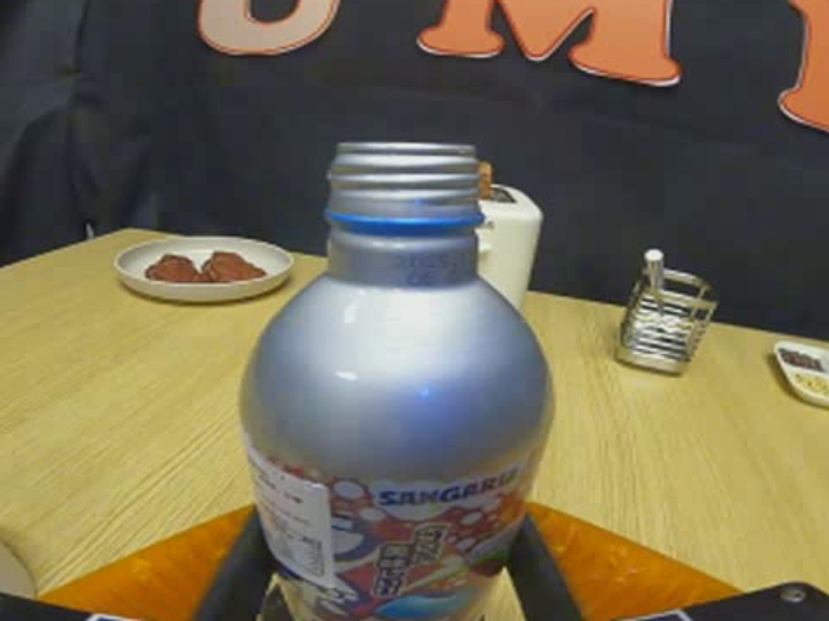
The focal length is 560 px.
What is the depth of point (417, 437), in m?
0.10
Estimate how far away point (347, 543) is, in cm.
10.8
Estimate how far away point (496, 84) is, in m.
0.73
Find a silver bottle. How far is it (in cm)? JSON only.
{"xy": [394, 379], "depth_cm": 9.7}
